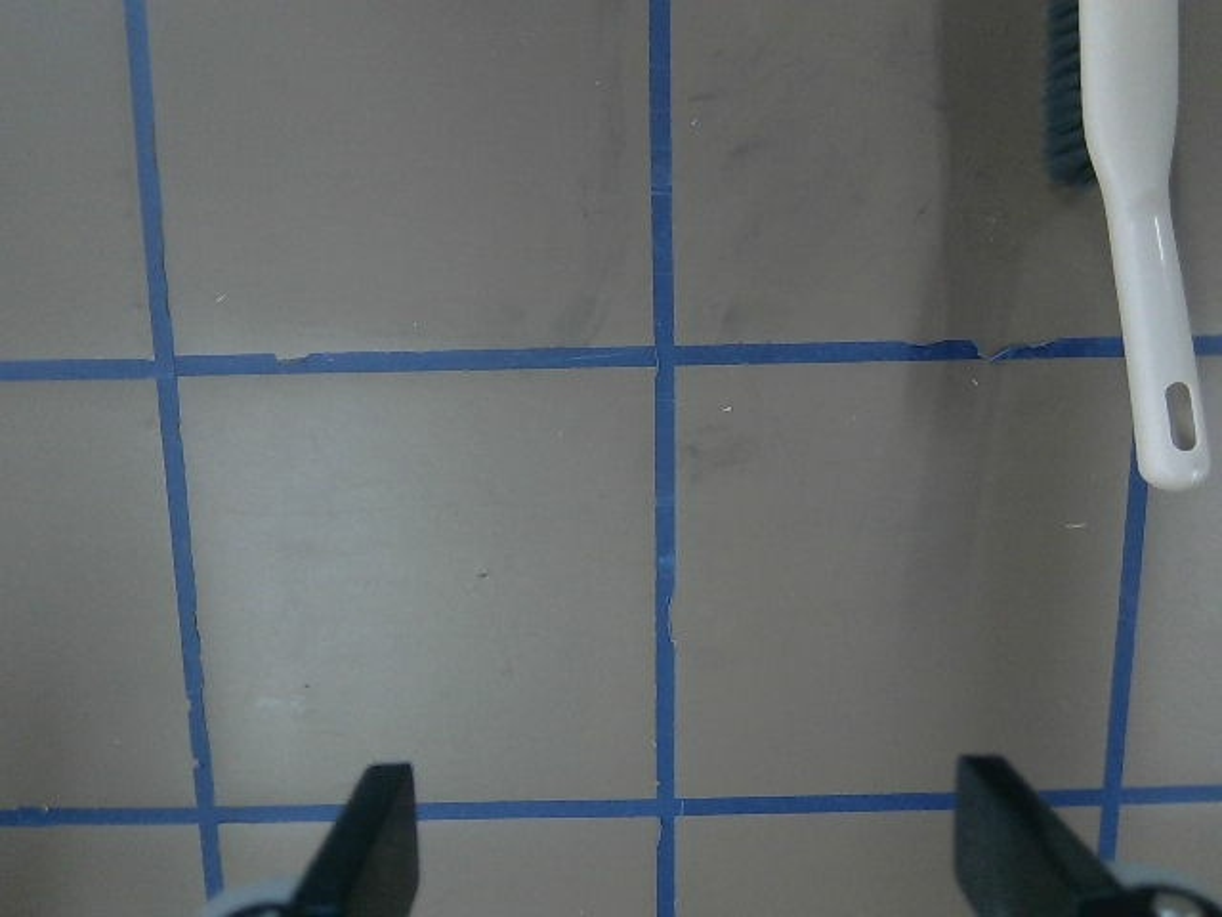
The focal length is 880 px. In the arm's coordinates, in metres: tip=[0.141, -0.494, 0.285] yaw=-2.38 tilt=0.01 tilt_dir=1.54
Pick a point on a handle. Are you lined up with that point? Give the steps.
Handle: pixel (1165, 386)
Spot straight below the gripper: (644, 517)
Offset right in the picture ≈ 0.211 m
Offset up in the picture ≈ 0.064 m
Picture right, in the arm's axes = (cos(yaw), sin(yaw)) = (cos(-2.38), sin(-2.38)) = (-0.724, -0.690)
Picture up, in the arm's axes = (-sin(yaw), cos(yaw)) = (0.690, -0.724)
Move = offset right × picture right + offset up × picture up = 0.211 × (-0.724, -0.690) + 0.064 × (0.690, -0.724) = (-0.109, -0.192) m
New position = tip + move = (0.141, -0.494) + (-0.109, -0.192) = (0.032, -0.686) m
Distance to move = √((-0.109)² + (-0.192)²) = 0.221 m
Lined up (within 0.02 m)? 0.221 ≥ 0.02, so no
